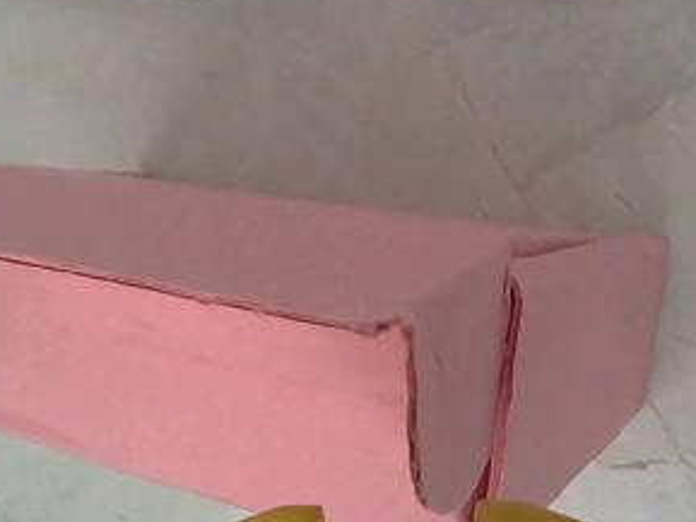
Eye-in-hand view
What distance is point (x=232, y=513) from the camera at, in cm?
Its depth is about 27.6 cm.
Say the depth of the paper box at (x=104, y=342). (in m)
0.156 m.
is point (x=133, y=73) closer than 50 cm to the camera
yes
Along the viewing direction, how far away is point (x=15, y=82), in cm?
It's about 30.7 cm away.
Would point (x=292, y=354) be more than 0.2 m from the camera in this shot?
no
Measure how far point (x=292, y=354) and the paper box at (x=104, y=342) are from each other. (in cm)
Approximately 3.6 cm.
